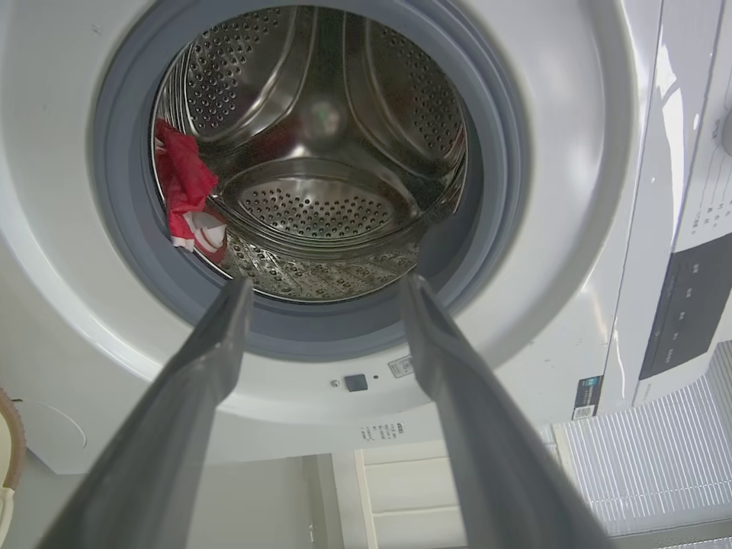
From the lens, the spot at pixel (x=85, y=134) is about 26.5 cm away.
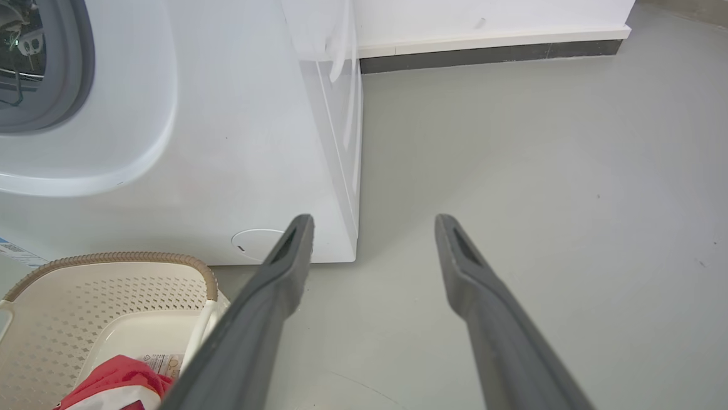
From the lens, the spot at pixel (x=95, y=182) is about 34.9 cm away.
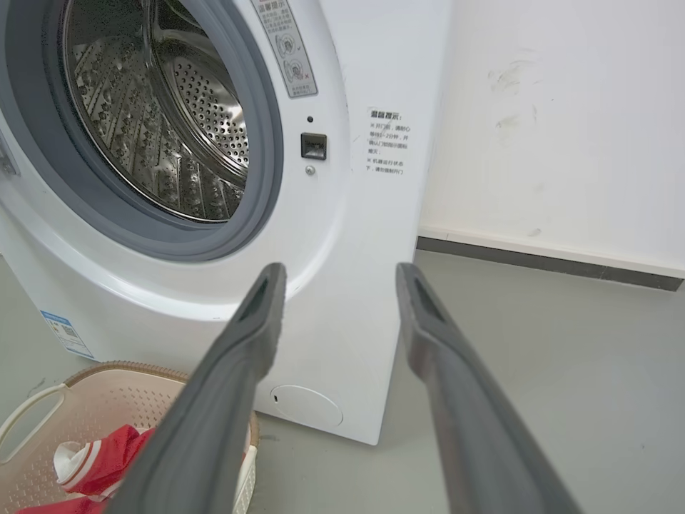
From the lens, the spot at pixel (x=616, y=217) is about 81.2 cm away.
